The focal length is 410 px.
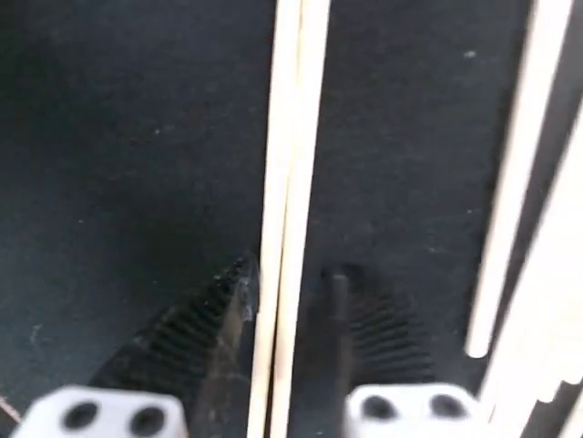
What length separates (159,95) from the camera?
0.11 meters

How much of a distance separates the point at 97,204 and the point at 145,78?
0.04 m

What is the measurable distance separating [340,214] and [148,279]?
66mm

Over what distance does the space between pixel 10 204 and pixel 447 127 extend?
0.424 ft

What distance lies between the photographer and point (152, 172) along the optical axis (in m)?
0.12

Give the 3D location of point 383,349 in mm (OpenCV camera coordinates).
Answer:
(18, 29, 93)

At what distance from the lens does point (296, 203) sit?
0.399ft

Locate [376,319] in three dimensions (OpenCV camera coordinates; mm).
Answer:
(19, 25, 102)

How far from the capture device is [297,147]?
11.5 centimetres

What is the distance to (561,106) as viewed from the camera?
10.8 centimetres

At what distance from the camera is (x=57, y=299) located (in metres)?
0.14

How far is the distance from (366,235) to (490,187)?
3.8 centimetres

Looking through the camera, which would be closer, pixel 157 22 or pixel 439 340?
pixel 157 22

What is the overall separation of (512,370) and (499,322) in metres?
0.02

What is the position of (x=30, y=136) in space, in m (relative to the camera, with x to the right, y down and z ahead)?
(-0.075, -0.023, 0.115)

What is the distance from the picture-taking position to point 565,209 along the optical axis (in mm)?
119

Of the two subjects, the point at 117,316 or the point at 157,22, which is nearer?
the point at 157,22

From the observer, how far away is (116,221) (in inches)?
4.94

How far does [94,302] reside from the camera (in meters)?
0.14
